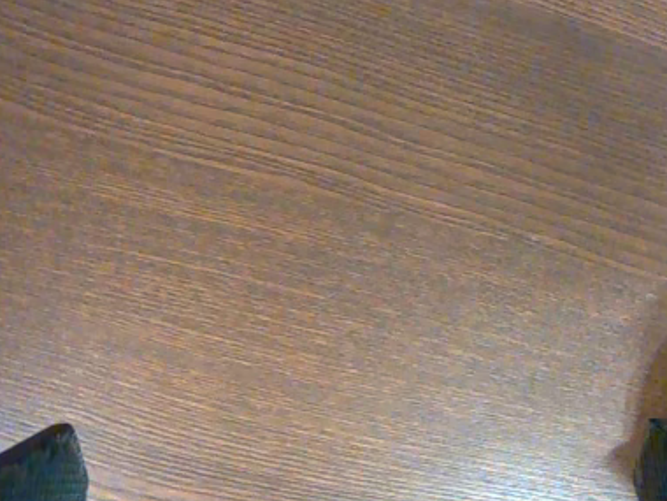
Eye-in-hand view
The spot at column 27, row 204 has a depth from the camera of 24.5 centimeters.
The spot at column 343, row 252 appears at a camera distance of 25.4 centimeters.
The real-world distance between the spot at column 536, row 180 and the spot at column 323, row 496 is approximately 17.4 centimeters.
